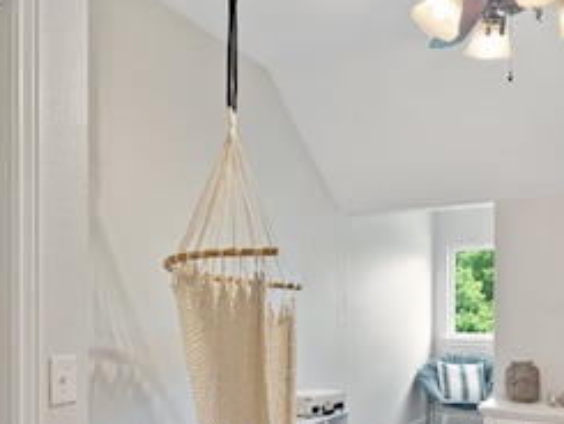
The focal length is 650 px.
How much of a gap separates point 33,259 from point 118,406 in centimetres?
143

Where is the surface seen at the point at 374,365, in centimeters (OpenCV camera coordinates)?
(72, 120, 497)

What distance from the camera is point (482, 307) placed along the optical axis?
20.2ft

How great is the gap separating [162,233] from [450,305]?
13.0ft

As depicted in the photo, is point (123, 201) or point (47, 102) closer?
point (47, 102)

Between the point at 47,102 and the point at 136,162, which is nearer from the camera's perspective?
the point at 47,102

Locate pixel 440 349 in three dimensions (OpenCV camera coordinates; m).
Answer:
(1.54, 1.33, 6.16)

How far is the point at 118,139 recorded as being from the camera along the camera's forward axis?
2785mm

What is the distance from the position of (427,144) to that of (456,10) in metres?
1.85

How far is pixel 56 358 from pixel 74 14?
0.79 meters

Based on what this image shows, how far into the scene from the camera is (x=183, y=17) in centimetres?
320

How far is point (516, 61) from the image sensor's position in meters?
3.31

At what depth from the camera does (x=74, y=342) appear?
1.48 meters

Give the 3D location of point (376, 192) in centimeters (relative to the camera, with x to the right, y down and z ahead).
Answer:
(64, -12, 442)

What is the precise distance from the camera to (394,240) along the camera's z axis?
5.48m

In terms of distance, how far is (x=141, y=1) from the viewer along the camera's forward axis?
2.97m

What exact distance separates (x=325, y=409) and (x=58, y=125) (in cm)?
246

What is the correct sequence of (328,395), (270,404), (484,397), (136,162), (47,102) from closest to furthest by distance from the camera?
(47,102) → (270,404) → (136,162) → (328,395) → (484,397)

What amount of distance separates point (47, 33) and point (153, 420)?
5.99ft

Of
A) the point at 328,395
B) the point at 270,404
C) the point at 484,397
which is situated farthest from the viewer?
the point at 484,397

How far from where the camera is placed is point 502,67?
11.1ft

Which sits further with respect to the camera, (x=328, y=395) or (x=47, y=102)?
(x=328, y=395)

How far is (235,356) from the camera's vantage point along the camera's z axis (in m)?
2.37
